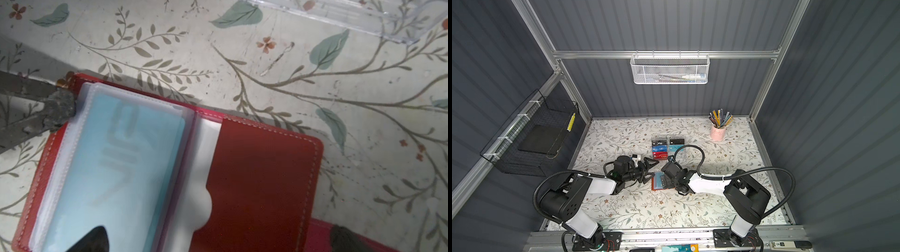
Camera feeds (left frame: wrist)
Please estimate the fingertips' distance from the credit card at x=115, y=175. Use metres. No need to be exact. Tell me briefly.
About 0.07 m.
